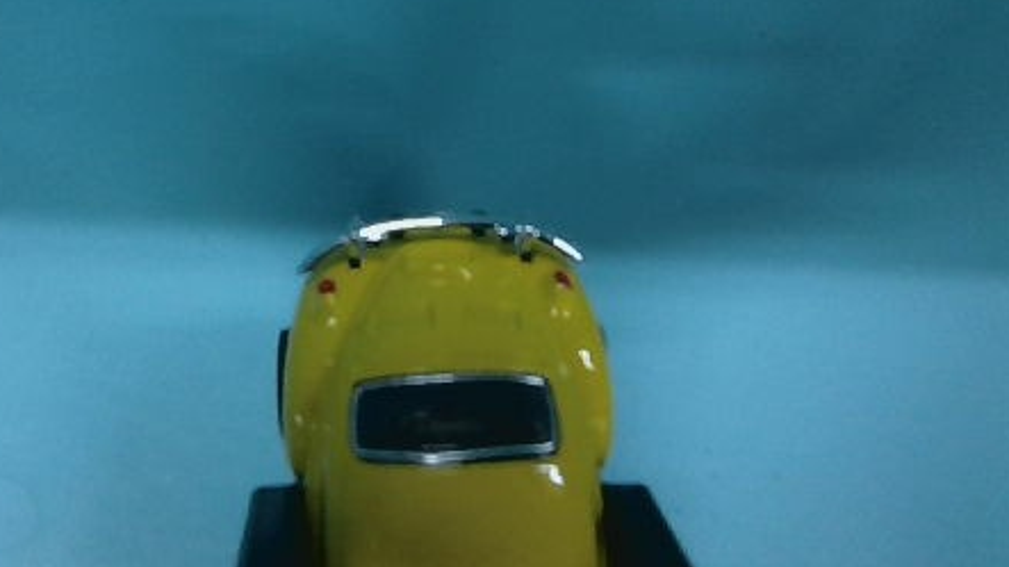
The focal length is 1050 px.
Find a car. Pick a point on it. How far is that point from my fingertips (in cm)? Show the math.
Where the fingertips would meet: pixel (451, 554), depth ~ 16.0 cm
Car: pixel (445, 365), depth ~ 14.3 cm
Ahead = object depth - fingertip depth = 14.3 - 16.0 = -1.7 cm
Right of the fingertips ~ -0.2 cm
Down from the fingertips ~ -3.2 cm
Total distance = sqrt(ahead**2 + right**2 + down**2) = sqrt((-1.7)**2 + (-0.2)**2 + (-3.2)**2) = 3.6 cm
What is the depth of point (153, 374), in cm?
18.7
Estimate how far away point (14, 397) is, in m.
0.185
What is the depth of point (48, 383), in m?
0.185
